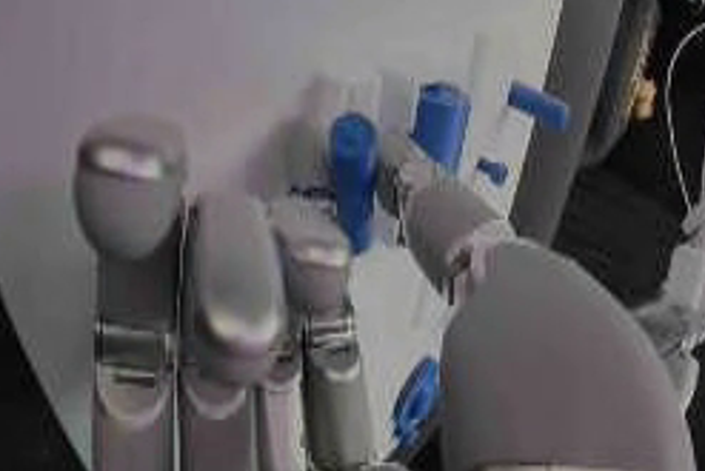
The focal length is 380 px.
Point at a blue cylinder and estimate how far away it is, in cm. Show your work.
Location: (440, 112)
Opposite edges: (414, 121), (464, 131)
Span in pixels = √((464 − 414)² + (131 − 121)²) = 51 px
Physical span ≈ 2.2 cm
Distance = focal length × physical span / span in pixels = 380 × 2.2 / 51 = 16.4 cm
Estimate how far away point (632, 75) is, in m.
1.251
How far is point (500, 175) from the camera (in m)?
0.245
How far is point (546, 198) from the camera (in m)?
0.519
